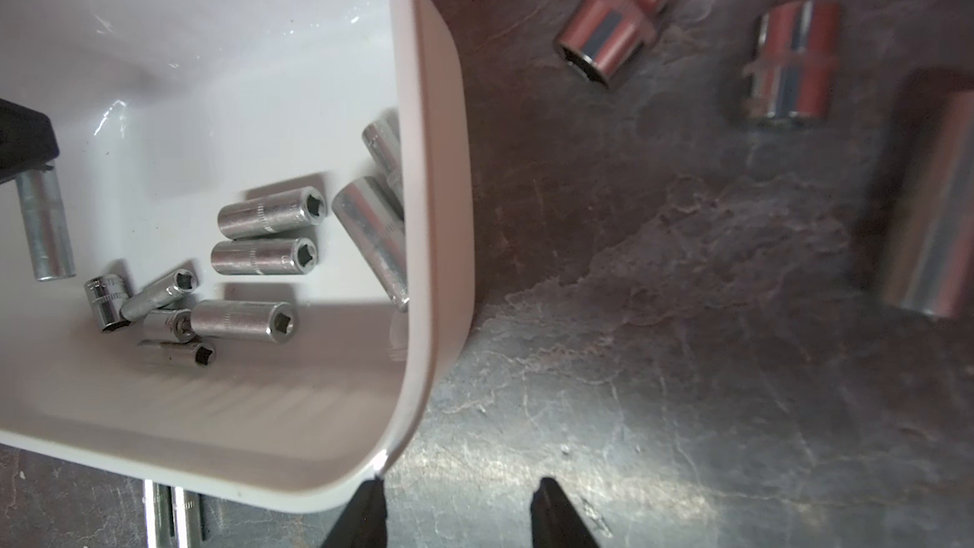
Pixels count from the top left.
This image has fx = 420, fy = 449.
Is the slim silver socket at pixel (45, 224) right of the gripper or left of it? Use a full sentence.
Relative to the end effector, the slim silver socket at pixel (45, 224) falls on the left.
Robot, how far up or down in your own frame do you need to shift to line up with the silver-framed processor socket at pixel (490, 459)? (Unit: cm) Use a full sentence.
I can't find the silver-framed processor socket in this picture.
